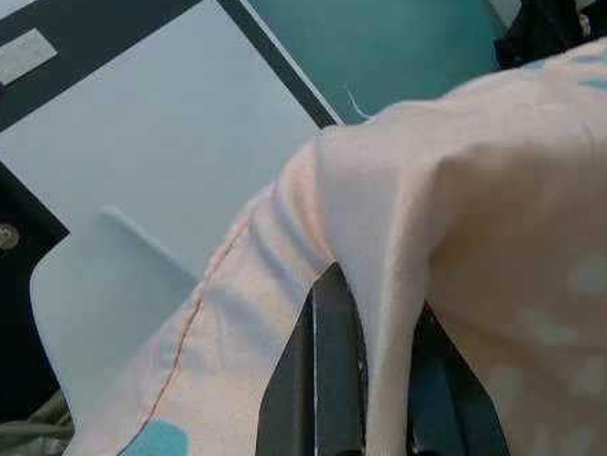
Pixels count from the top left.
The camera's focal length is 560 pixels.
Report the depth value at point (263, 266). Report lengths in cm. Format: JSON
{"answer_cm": 13.9}
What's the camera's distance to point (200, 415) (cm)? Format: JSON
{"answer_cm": 11.0}
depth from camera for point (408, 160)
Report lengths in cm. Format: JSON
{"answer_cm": 8.0}
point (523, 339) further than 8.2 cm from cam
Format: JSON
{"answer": true}
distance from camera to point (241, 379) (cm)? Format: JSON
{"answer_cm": 11.4}
